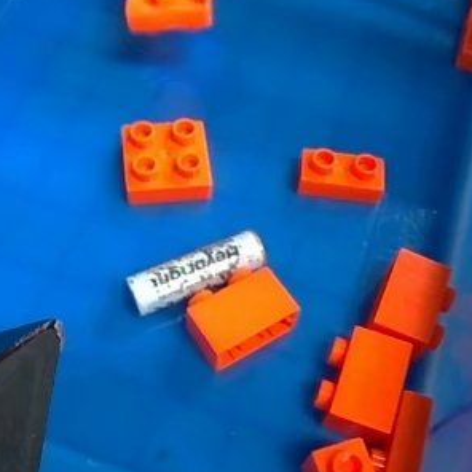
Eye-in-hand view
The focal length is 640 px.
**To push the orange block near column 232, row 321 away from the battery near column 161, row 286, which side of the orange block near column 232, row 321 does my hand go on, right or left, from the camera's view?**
Left

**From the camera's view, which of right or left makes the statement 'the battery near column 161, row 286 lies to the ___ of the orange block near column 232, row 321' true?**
Left

